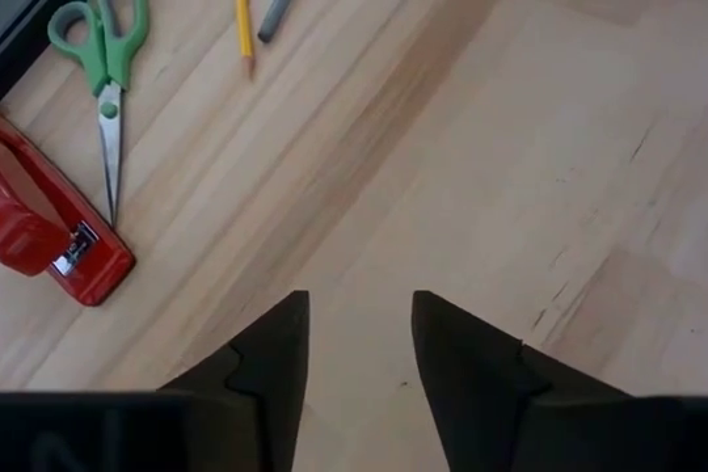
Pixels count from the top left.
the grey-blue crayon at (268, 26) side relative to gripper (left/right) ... Left.
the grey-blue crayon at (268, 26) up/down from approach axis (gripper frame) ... Up 91 millimetres.
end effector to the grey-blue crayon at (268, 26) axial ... 198 millimetres.
